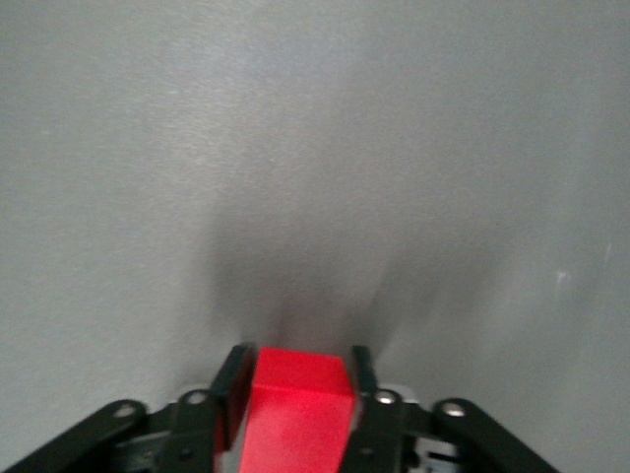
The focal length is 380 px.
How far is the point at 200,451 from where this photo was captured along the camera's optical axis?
0.282ft

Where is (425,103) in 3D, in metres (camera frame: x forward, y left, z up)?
(0.156, -0.045, 0.055)

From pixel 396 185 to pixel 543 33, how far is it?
9.0 centimetres

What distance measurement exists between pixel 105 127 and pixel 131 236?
43mm

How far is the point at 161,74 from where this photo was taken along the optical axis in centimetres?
14.6

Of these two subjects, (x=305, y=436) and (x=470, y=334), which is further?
(x=470, y=334)

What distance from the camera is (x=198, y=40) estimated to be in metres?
0.147

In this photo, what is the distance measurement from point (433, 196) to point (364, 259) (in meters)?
0.039

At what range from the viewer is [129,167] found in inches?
5.82

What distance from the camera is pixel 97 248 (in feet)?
0.488

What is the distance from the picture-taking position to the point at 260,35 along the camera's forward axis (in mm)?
149

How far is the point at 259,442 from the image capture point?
0.131 m

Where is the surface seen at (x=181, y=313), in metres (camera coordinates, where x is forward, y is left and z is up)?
(0.153, 0.055, -0.031)

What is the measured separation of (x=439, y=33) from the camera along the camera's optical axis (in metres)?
0.155

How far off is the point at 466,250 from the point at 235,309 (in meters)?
0.100

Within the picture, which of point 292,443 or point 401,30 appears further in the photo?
point 401,30

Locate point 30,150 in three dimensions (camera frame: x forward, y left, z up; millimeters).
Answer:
(144, 110, 33)

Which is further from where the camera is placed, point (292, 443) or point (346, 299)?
point (346, 299)

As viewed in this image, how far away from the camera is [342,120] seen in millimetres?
154

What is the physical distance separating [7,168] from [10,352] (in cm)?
7.2

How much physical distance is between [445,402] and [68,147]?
6.34 inches
